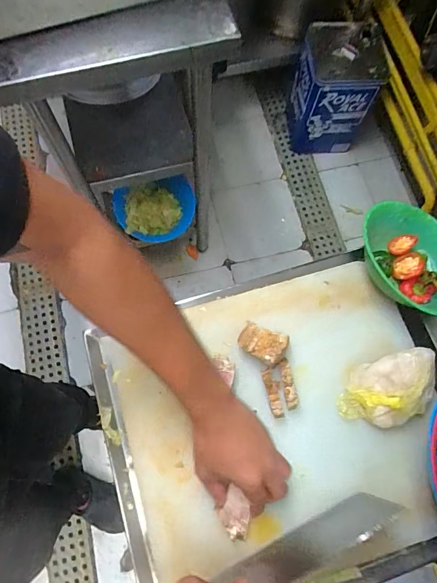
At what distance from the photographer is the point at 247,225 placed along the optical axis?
1.46 meters

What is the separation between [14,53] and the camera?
0.55 metres

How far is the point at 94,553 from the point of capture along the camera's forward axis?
109.7 cm

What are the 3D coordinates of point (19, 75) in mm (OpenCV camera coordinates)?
(-275, -297, 538)

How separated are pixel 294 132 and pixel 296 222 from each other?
0.36 meters

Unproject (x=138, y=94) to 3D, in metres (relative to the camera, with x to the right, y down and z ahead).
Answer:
(-0.187, -0.458, 0.906)

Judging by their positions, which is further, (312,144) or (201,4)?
(312,144)

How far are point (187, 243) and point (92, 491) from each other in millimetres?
794

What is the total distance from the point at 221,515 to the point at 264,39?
1478 mm

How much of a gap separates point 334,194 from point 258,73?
57.1 centimetres

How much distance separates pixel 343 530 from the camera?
0.41 meters

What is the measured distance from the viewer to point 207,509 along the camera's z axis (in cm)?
45.1

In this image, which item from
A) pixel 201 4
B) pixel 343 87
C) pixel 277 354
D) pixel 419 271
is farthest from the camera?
pixel 343 87

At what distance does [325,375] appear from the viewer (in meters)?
0.51

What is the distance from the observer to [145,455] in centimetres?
47.8

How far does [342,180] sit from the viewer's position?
1.60 metres

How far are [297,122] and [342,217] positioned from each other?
387 mm

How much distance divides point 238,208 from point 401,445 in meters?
1.15

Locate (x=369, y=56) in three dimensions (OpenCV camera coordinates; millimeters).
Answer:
(457, -709, 1179)

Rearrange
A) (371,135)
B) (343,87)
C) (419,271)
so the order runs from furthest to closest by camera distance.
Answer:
(371,135), (343,87), (419,271)

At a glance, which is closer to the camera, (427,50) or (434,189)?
(427,50)

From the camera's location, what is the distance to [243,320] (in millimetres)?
526

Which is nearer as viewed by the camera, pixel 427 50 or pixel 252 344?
pixel 252 344
